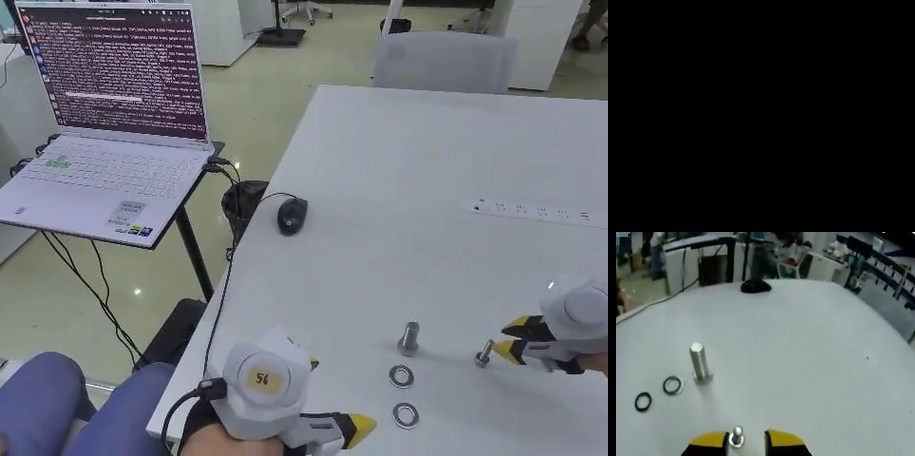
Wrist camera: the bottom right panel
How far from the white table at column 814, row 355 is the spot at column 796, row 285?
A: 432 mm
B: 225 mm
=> A
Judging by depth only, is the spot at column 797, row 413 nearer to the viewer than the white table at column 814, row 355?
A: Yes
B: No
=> A
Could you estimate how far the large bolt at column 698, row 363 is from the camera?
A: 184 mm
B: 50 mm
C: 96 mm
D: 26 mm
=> A
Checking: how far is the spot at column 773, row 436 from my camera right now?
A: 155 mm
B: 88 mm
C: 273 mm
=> B
